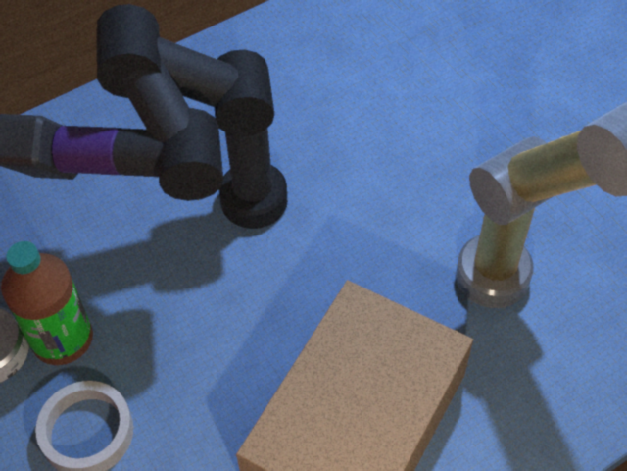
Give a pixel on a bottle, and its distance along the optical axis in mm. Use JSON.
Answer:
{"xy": [46, 305], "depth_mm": 984}

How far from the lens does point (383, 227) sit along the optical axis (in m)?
1.18

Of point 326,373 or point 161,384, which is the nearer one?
point 326,373

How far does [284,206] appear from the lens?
117.8 centimetres

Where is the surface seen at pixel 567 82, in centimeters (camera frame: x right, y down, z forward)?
(33.5, -20.1, 130.0)

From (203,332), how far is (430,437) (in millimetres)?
277

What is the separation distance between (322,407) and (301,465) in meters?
0.06

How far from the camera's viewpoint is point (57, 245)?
46.03 inches

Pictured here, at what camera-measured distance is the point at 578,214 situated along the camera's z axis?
46.53 inches

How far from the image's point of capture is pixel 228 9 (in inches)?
98.50

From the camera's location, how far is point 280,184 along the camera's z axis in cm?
117.0

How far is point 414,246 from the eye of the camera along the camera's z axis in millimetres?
1160

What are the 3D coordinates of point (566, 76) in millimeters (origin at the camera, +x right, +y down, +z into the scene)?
(336, -211, 1307)

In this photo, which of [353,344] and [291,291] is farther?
[291,291]

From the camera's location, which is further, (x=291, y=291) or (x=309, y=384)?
(x=291, y=291)

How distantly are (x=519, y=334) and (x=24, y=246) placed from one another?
535mm

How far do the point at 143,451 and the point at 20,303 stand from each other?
19.9 cm

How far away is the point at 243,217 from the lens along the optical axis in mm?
1156
